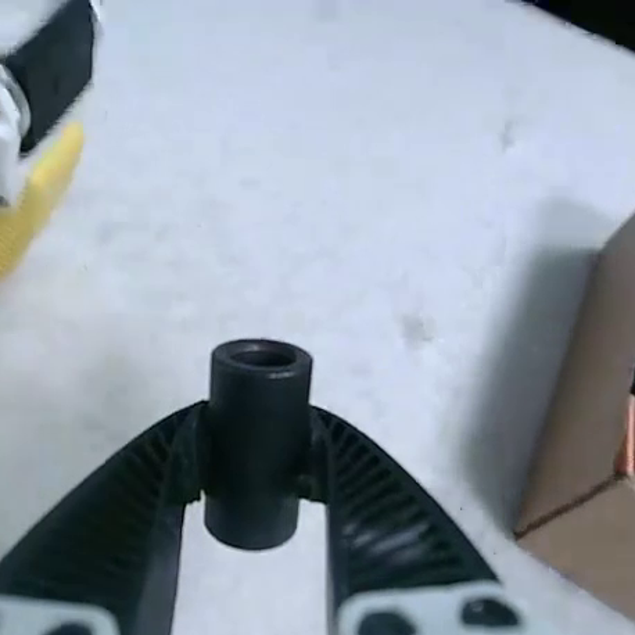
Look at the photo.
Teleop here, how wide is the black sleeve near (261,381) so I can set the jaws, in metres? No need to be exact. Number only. 0.02
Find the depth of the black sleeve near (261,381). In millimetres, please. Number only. 115
